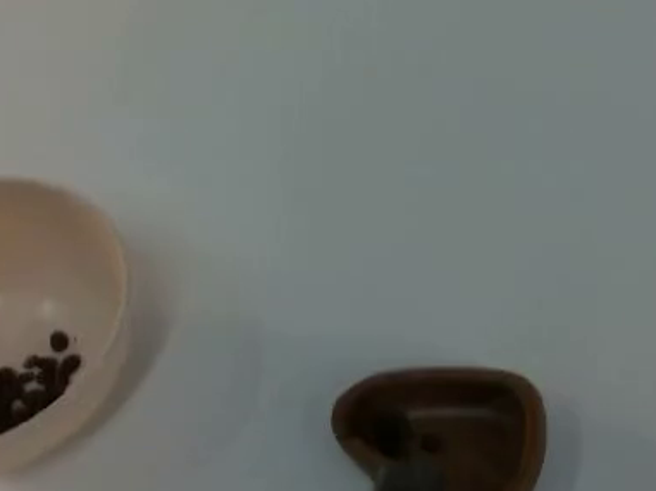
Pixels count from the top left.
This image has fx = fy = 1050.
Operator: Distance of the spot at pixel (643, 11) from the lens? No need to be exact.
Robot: 629mm
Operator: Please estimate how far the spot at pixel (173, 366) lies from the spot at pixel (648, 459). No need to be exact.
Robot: 228mm
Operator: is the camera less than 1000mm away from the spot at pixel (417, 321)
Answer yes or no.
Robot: yes
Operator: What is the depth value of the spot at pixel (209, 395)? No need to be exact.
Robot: 507mm
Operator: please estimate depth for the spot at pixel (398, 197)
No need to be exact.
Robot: 565mm
